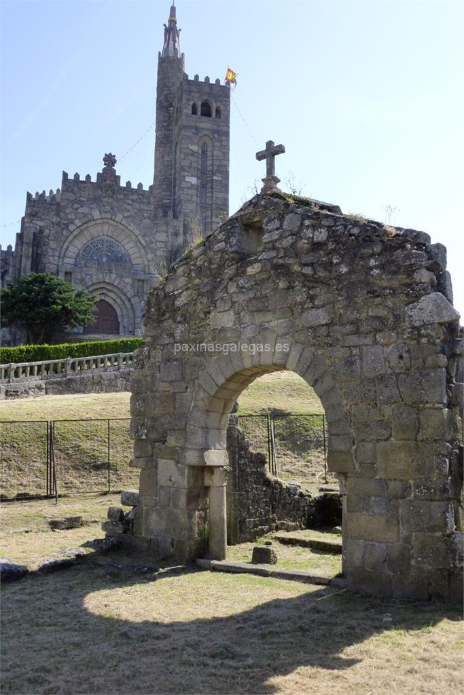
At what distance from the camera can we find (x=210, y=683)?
4.21 m

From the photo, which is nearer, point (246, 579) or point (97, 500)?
point (246, 579)

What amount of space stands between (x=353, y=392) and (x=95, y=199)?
31199 millimetres

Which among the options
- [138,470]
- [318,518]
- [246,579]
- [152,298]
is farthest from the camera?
[138,470]

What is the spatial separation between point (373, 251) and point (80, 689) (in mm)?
4802

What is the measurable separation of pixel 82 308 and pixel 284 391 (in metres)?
13.0

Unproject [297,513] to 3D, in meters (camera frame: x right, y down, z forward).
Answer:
(1.05, 2.65, 9.95)

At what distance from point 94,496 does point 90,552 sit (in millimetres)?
4093

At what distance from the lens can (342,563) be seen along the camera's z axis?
6.55 m

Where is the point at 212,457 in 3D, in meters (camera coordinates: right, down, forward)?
(-0.25, 1.38, 7.79)

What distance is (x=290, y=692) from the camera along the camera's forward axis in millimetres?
4012

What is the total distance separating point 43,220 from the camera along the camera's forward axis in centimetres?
3350

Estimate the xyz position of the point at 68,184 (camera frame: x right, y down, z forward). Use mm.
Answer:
(-9081, -9024, 34562)

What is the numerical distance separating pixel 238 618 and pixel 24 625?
188 cm

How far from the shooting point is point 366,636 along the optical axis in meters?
4.93

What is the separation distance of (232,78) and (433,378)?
140 feet

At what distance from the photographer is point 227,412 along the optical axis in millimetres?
8031

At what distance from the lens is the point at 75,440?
13992mm

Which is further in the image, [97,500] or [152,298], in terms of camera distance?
[97,500]

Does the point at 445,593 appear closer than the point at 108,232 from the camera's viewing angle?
Yes

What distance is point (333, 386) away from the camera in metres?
6.68

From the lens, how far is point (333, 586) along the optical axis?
6504 mm

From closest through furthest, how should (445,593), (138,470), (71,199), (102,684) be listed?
(102,684) < (445,593) < (138,470) < (71,199)
